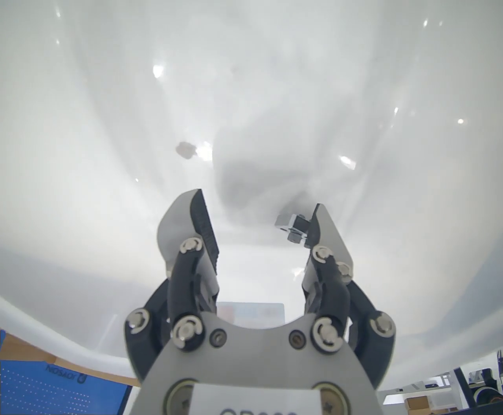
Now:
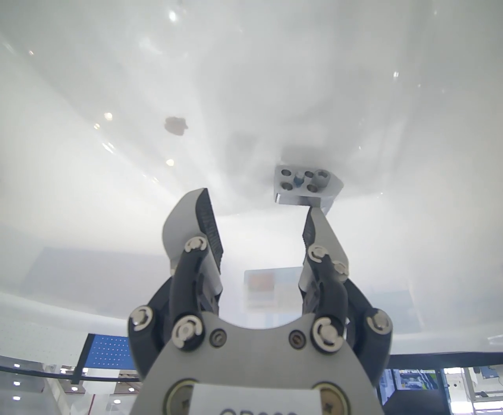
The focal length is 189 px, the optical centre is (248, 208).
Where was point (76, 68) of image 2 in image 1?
[119, 80]
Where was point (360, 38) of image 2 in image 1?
[337, 136]
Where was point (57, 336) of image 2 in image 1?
out of view
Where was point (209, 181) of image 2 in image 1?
hidden
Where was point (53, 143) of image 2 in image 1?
[52, 130]
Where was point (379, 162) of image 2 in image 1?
[334, 223]
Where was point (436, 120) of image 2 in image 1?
[377, 201]
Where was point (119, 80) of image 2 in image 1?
[154, 104]
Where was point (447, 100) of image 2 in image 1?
[385, 188]
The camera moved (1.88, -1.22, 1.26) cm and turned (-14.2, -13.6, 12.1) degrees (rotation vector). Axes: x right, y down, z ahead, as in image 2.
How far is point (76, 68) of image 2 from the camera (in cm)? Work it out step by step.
Match in image 1: (119, 80)
Lens distortion: too large to triangulate
Estimated depth ≈ 8.1 cm
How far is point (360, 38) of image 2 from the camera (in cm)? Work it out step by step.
Match in image 1: (337, 136)
Lens distortion: too large to triangulate
Estimated depth ≈ 6.8 cm
